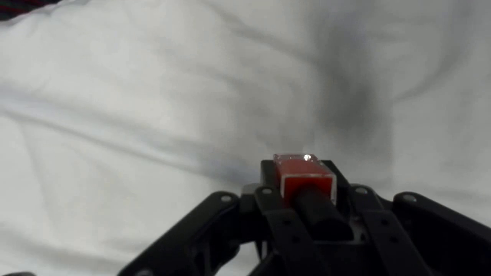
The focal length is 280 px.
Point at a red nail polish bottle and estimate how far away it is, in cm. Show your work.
Position in the image: (301, 166)
Endpoints: (279, 179), (336, 178)
Apparent size = √((336 - 279)² + (179 - 178)²) = 57 px
Actual size ≈ 2.8 cm
Distance from the camera = focal length × actual size / apparent size = 280 × 2.8 / 57 = 13.8 cm
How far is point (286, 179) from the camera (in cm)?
13.6
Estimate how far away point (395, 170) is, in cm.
21.0
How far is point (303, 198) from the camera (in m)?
0.126
